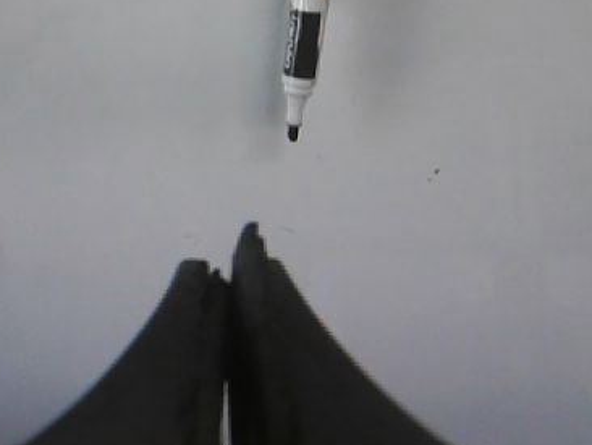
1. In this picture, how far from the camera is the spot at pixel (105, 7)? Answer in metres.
about 0.33 m
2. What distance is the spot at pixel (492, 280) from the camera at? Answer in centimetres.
about 40 cm
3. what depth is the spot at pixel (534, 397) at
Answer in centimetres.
about 43 cm
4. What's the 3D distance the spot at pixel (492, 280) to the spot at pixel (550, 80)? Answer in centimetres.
about 10 cm
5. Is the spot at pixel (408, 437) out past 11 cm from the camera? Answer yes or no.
no
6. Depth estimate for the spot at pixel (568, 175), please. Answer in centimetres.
about 38 cm
